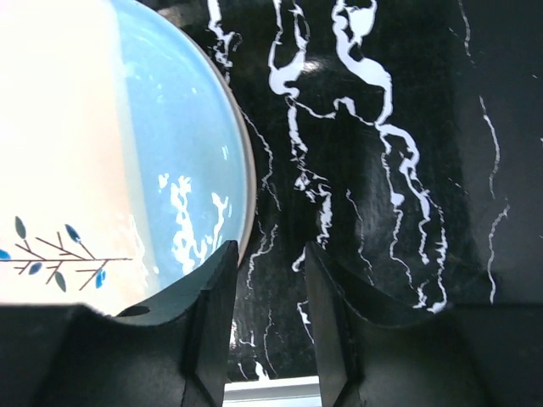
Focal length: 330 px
**Question:** What's the sideways correction so the jaws line up with the plate at (x=127, y=153)? Report lengths in cm.
**Answer:** left: 7.9 centimetres

**Question:** Is the plate at (x=127, y=153) beyond where the jaws end up after a 3 centimetres advance along their pointing direction?
**Answer:** yes

